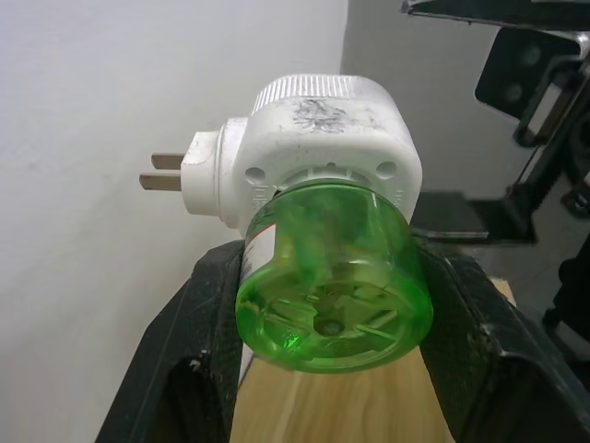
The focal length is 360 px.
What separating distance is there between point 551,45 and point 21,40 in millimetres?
183

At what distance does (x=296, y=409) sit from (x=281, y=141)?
30.8 cm

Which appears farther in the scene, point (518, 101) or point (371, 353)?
point (518, 101)

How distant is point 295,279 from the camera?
0.223 feet

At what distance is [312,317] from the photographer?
0.075m

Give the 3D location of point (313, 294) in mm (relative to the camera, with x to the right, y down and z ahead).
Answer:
(4, 14, 70)

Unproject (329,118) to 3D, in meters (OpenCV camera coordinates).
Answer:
(0.008, -0.024, 0.086)

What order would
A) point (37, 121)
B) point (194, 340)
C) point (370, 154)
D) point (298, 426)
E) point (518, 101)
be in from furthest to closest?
point (298, 426)
point (518, 101)
point (37, 121)
point (370, 154)
point (194, 340)

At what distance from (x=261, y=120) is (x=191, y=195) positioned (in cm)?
2.7

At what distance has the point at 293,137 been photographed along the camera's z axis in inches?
3.27

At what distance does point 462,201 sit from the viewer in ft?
0.454

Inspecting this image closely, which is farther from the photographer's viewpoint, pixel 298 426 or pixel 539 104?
pixel 298 426

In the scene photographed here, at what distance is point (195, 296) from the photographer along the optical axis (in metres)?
0.069

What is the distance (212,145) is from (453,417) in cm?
8.3

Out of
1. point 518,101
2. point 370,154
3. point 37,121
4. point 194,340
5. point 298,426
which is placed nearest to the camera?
point 194,340

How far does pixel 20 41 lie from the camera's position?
0.346 ft

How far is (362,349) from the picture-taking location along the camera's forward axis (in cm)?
8.0

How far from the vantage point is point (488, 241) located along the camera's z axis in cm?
12.9

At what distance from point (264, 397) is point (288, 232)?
1.009 ft

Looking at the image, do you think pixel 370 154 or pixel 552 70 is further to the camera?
pixel 552 70

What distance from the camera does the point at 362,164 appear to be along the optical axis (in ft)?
0.284

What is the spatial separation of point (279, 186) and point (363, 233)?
27 mm

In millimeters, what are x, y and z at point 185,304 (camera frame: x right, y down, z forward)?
(-20, 16, 68)
